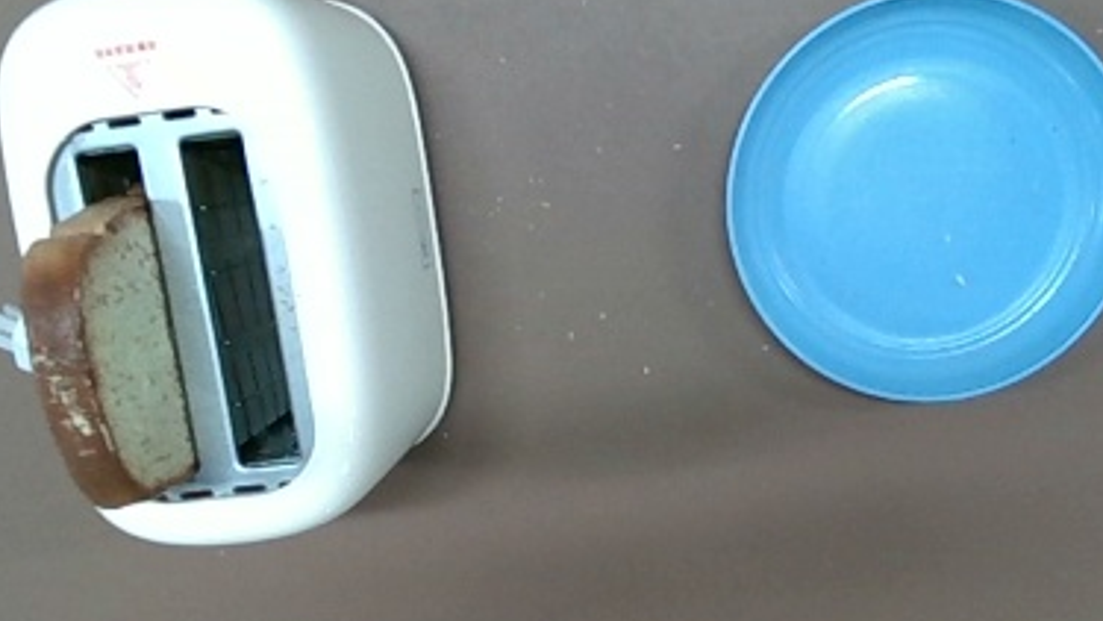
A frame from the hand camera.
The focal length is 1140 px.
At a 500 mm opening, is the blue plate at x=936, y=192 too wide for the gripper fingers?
No.
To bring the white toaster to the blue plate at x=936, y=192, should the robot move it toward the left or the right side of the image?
Right.
